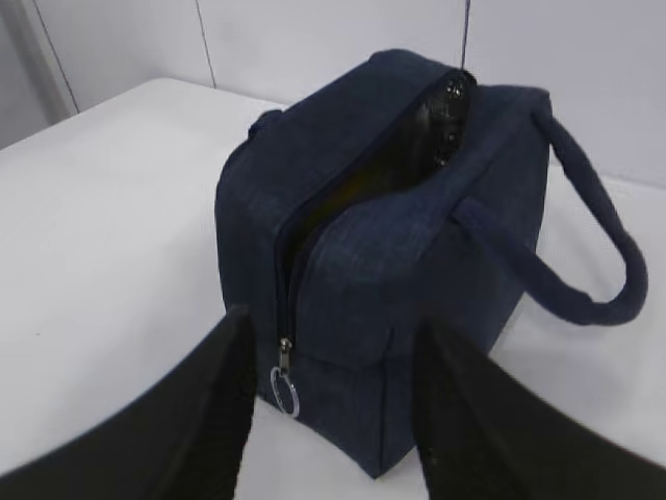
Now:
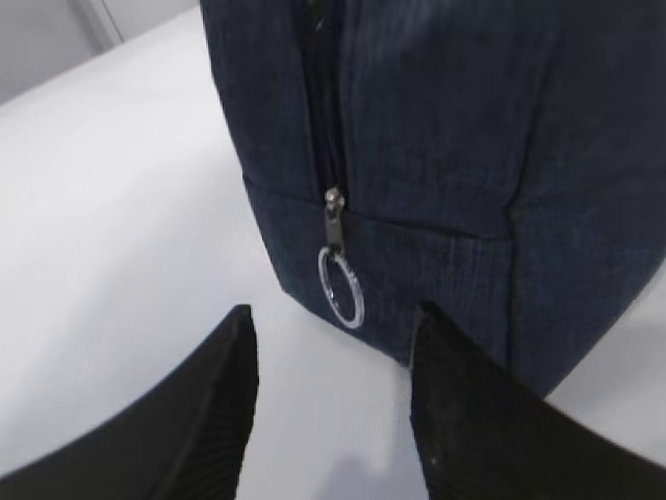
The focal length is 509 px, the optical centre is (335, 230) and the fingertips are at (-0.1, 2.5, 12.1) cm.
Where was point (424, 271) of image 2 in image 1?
[335, 389]
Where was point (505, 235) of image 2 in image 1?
[380, 373]
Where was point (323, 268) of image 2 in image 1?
[274, 378]
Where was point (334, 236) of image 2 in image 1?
[284, 364]
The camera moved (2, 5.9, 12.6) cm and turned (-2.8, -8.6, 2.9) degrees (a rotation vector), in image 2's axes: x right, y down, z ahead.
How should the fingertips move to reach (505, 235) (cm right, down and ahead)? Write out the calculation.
Same point in image 1: (380, 373)
Lens distortion: small
With the camera's turn undone = (380, 373) rotated by (2.8, 8.6, -2.9) degrees = (464, 345)
Parallax in y = 345 - 235 = 110 px
Pixels from centre = 345 - 230 = 115 px
Depth = (focal length × move down - pixels from centre × move ahead) / parallax = (509 × 5.9 - 115 × 12.6) / 110 = (3003.1 - 1449) / 110 = 1554.1 / 110 = 14.1 cm
Right of the camera = (x - centre x) × depth / focal length = (505 - 335) × 14.1 / 509 = 4.7 cm
Down from the camera = (y - centre y) × depth / focal length = (235 - 230) × 14.1 / 509 = 0.1 cm
Offset = (right, down, depth) - fingertips = (4.7, 0.1, 14.1) - (-0.1, 2.5, 12.1) = (4.8, -2.4, 2.0) cm
Is that point where the fingertips would close? no
